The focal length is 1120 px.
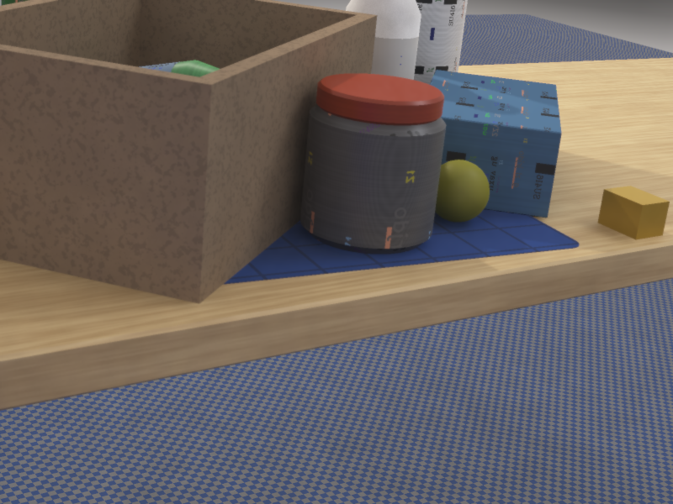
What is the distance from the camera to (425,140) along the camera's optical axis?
26.63 inches

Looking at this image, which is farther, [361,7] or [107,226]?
[361,7]

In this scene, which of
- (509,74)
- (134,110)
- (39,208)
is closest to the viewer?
(134,110)

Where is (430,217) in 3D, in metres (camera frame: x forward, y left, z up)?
(0.708, -0.059, 0.022)

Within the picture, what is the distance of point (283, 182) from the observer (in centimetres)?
69.8

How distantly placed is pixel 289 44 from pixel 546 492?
1.25m

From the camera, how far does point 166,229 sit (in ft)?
1.95

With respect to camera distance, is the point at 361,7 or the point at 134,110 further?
the point at 361,7

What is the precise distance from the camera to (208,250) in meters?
0.60

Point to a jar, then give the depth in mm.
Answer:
(373, 163), 671 mm

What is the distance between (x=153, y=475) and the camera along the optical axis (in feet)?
5.62

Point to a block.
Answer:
(633, 212)

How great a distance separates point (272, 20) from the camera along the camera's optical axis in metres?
0.84

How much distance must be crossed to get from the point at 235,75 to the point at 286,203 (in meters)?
0.14

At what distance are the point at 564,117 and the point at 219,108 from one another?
618 millimetres

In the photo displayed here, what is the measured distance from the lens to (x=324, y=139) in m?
0.68

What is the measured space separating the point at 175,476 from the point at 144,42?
3.220 ft

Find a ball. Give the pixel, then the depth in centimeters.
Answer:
[461,191], 74.6 centimeters

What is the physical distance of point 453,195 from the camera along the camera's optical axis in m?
0.75

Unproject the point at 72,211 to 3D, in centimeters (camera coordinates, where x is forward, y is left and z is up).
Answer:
(60.8, 14.4, 2.2)

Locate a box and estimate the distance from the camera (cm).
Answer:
(504, 136), 78.4 cm
